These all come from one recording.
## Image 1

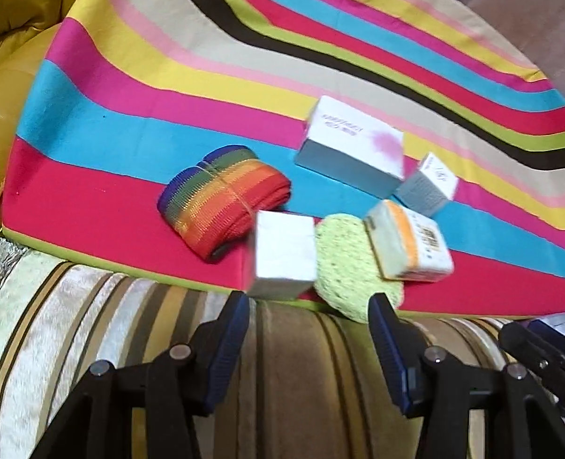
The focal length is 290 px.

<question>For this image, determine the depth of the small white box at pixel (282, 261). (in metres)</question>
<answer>about 0.144 m</answer>
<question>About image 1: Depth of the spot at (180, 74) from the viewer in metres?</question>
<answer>about 0.245 m</answer>
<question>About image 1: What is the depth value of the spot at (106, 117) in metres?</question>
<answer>about 0.201 m</answer>
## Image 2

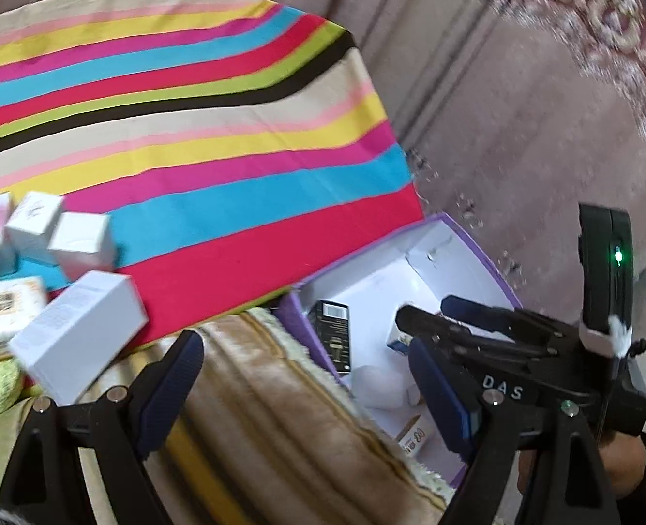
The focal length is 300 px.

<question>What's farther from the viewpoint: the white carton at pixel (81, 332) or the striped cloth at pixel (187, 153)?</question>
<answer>the striped cloth</answer>
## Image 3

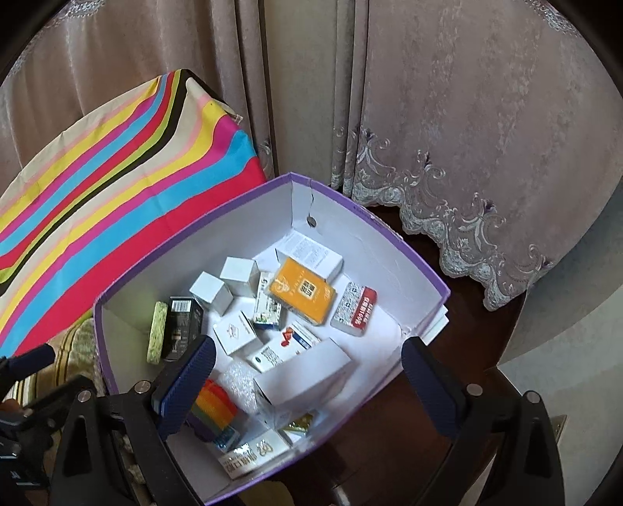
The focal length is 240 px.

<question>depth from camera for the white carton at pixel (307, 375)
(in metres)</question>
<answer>about 0.193 m</answer>
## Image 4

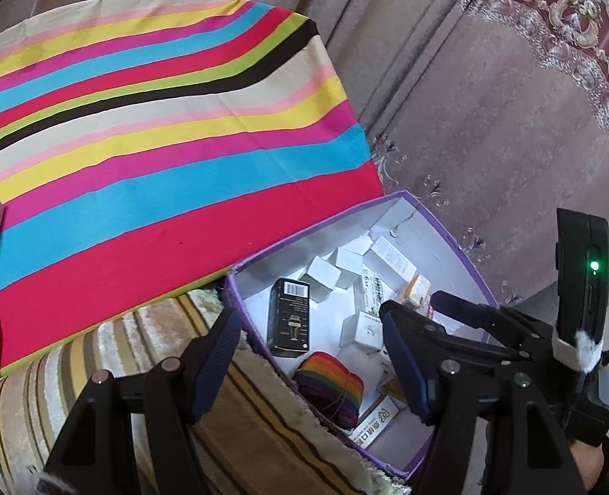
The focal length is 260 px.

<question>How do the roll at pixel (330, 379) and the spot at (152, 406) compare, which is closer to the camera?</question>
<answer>the spot at (152, 406)</answer>
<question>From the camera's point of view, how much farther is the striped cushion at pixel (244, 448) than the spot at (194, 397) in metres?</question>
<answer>about 0.031 m</answer>
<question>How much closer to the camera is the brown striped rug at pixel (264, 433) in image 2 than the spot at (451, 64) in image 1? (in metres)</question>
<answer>0.311 m</answer>
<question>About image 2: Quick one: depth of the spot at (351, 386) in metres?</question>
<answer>about 0.320 m</answer>
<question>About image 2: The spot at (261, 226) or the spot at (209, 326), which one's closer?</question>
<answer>the spot at (209, 326)</answer>
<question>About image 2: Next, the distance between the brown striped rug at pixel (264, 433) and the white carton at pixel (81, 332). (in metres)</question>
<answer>about 0.111 m</answer>
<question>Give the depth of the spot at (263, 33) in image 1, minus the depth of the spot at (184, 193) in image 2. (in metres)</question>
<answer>0.068 m</answer>
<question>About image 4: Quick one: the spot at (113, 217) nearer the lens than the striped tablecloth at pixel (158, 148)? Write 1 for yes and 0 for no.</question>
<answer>1</answer>
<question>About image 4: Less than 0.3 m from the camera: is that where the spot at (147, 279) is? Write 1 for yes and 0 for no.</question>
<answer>1</answer>
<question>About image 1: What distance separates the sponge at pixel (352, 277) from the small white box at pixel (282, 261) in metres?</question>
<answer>about 0.055 m</answer>
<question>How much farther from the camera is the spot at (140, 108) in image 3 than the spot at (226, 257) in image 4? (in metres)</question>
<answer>0.207 m</answer>
